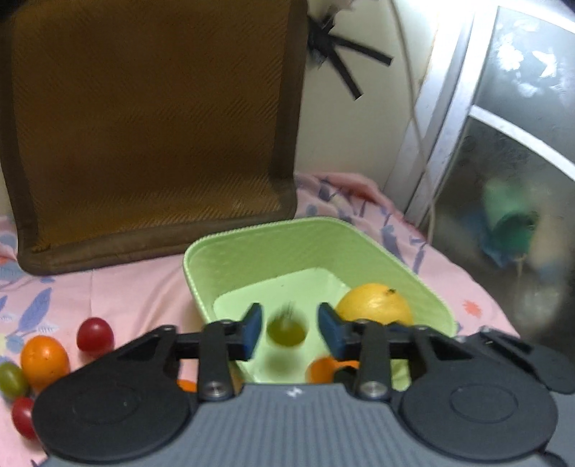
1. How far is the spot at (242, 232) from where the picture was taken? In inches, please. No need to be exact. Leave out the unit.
9
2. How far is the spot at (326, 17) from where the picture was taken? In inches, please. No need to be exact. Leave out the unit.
10
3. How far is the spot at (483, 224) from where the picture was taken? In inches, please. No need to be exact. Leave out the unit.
17
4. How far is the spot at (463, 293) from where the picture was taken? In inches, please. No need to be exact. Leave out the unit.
12
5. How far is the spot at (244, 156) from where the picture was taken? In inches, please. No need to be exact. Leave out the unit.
12
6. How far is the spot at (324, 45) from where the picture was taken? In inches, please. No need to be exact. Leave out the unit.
11
